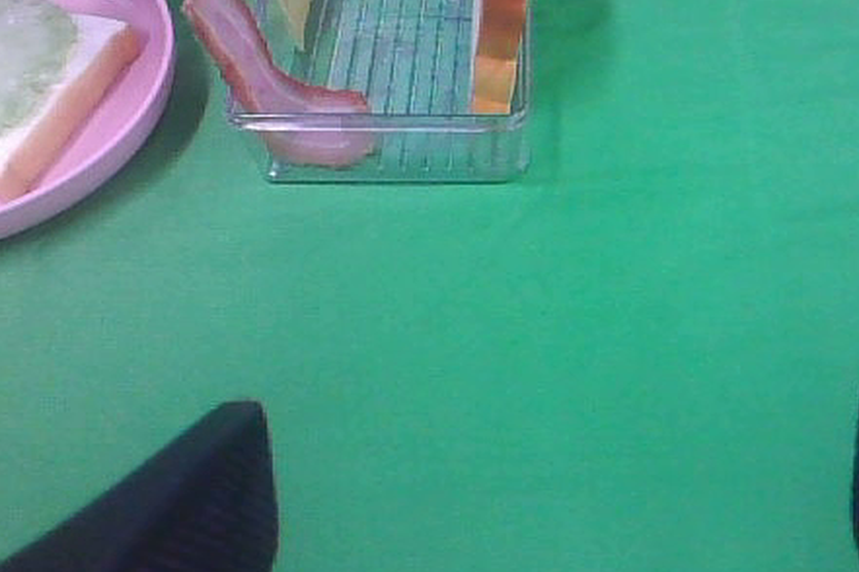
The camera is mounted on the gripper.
In this photo, would you say the bacon strip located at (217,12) is down or up from the bread slice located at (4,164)?
Answer:
Up
As pictured, are the gripper fingers to the right or the left of the bread slice?
Answer:
Right
Given that the bread slice won't move, must the bacon strip go left or right to reach it?
Answer:
Left
